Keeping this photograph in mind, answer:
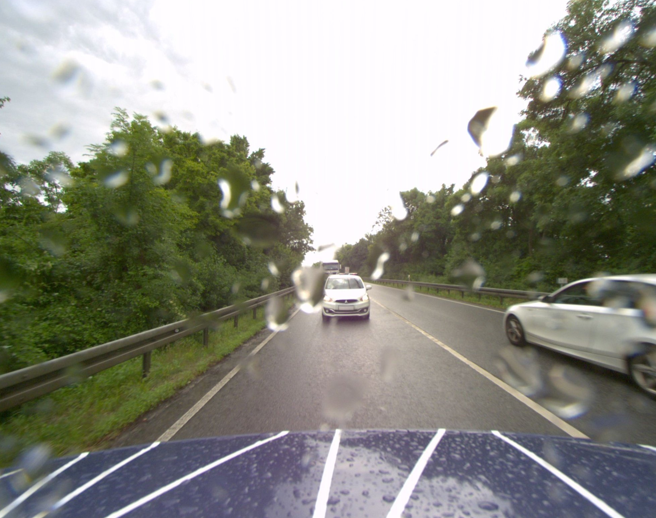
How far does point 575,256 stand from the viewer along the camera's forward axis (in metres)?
14.1

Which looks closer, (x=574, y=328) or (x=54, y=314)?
(x=574, y=328)

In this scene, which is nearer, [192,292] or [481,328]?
[481,328]

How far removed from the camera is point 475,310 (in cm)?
1225

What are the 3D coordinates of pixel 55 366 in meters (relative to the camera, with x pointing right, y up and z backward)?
(-4.40, -1.75, -5.01)

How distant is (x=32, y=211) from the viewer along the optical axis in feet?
37.9

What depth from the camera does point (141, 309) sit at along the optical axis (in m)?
6.22

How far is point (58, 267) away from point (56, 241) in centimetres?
263

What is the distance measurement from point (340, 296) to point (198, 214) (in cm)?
788

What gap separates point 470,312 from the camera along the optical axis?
38.0ft

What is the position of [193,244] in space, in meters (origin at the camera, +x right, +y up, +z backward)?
(-5.05, 0.53, -11.82)

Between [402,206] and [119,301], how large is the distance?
119 feet

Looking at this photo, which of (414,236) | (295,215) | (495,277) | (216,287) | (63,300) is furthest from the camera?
(295,215)

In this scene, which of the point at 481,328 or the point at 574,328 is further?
the point at 481,328

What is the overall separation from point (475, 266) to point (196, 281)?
1832cm

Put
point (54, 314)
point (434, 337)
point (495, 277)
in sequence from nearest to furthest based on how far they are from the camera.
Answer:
point (54, 314) < point (434, 337) < point (495, 277)

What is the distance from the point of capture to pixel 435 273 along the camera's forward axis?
3297 cm

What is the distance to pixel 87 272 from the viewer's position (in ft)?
22.7

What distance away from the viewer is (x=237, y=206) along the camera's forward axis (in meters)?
14.8

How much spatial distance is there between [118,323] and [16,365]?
2965mm

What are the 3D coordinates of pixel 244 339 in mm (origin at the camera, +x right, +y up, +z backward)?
(-1990, -1948, -7309)

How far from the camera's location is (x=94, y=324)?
5952 mm

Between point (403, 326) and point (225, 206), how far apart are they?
28.7ft
